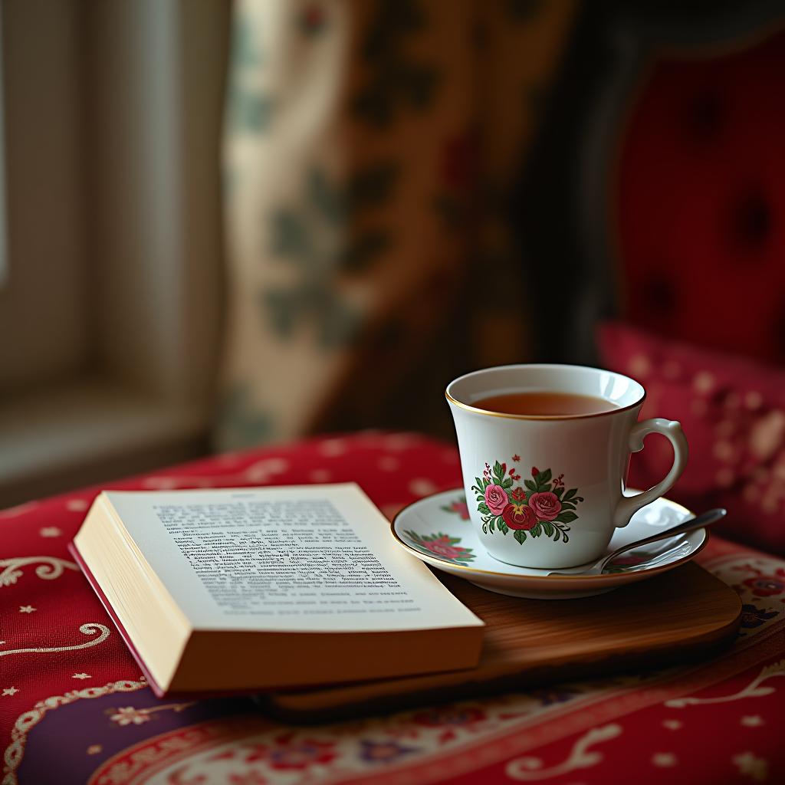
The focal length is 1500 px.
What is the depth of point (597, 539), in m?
0.695
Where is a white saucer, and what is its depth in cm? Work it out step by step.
Pixel: (532, 583)
Edges: (395, 540), (692, 556)
Size in pixels = √((692 − 395)² + (556 − 540)²) = 297 px
Physical size ≈ 14.0 cm
Distance from the camera = focal length × physical size / size in pixels = 1500 × 14.0 / 297 = 70.7 cm
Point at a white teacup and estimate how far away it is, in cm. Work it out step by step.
Pixel: (553, 464)
Edges: (461, 468), (685, 452)
Size in pixels = √((685 − 461)² + (468 − 452)²) = 225 px
Physical size ≈ 10.3 cm
Distance from the camera = focal length × physical size / size in pixels = 1500 × 10.3 / 225 = 68.7 cm
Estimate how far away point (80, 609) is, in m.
0.718
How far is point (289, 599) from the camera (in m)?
0.631
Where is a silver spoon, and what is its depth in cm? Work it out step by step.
Pixel: (648, 540)
Edges: (550, 575), (725, 510)
Size in pixels = √((725 − 550)² + (575 − 510)²) = 187 px
Physical size ≈ 8.8 cm
Distance from the camera = focal length × physical size / size in pixels = 1500 × 8.8 / 187 = 70.6 cm
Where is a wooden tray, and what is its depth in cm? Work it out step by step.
Pixel: (551, 642)
Edges: (268, 709), (740, 599)
Size in pixels = √((740 − 268)² + (709 − 599)²) = 485 px
Physical size ≈ 21.2 cm
Distance from the camera = focal length × physical size / size in pixels = 1500 × 21.2 / 485 = 65.6 cm
